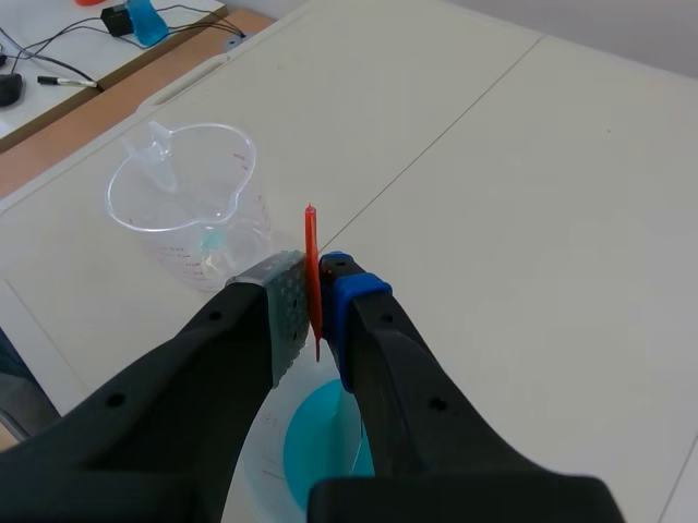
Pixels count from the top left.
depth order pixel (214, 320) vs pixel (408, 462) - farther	Pixel (214, 320)
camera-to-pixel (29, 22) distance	100.4cm
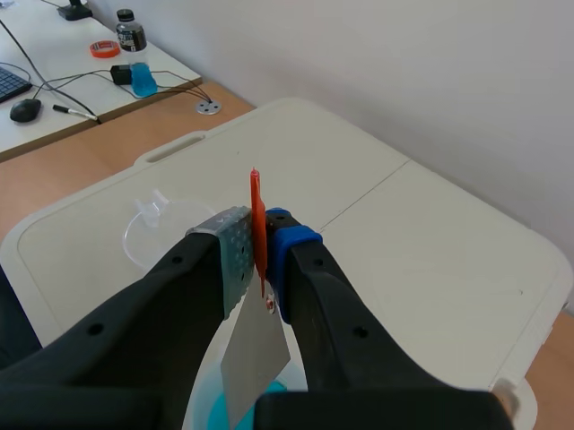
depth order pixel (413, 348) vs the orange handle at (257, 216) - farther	Pixel (413, 348)
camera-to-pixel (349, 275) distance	42.9cm
